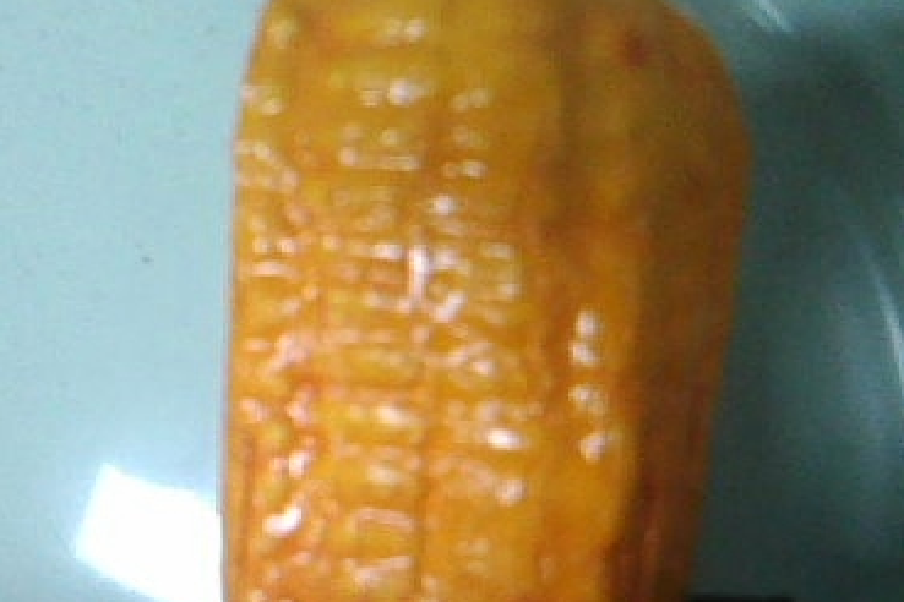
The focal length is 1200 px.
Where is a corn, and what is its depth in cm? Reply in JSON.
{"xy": [491, 162], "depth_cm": 8.8}
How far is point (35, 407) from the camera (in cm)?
15.1
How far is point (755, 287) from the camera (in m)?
0.135
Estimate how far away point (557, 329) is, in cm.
8.9
